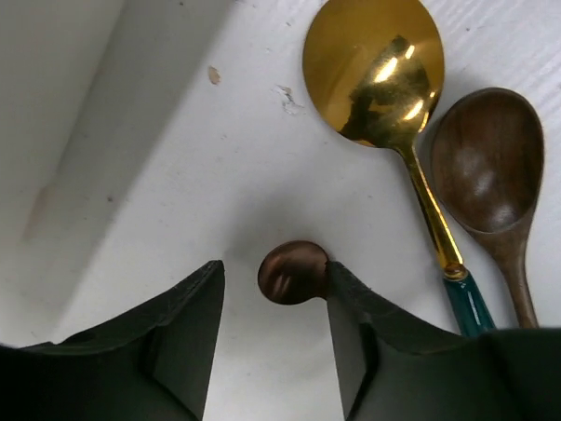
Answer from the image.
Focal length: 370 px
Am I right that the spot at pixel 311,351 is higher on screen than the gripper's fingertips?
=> no
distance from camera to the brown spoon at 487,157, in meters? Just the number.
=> 0.111
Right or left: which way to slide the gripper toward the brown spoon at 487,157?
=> right
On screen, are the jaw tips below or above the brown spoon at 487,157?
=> below
